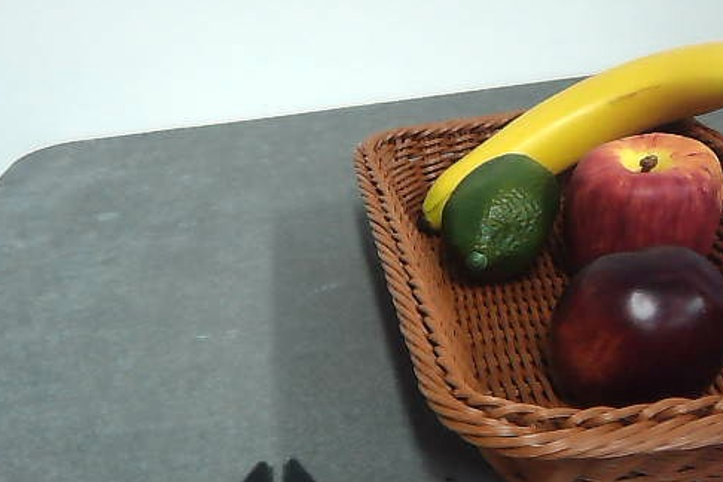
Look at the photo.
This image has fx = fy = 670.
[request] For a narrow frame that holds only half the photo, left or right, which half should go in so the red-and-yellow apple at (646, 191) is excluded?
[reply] left
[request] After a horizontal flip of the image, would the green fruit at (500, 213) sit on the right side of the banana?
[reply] yes
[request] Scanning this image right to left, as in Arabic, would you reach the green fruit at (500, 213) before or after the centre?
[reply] before
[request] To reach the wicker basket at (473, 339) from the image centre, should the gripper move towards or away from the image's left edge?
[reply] away from
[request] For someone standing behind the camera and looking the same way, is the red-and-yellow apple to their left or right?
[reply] right
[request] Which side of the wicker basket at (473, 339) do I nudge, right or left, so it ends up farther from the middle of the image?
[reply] left
